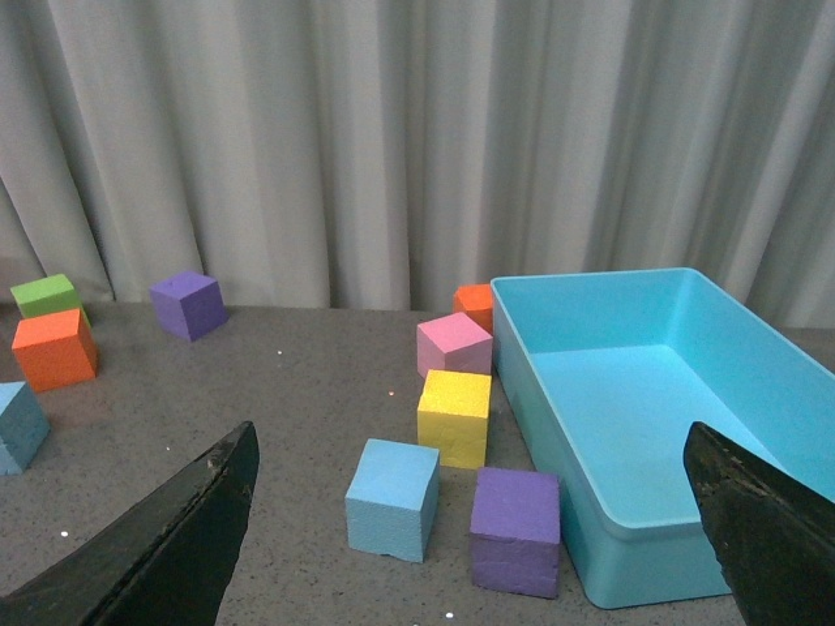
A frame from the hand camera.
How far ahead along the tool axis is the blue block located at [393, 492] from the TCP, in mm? 181mm
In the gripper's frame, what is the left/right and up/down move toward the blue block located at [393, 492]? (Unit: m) left: 0.026m; down: 0.220m
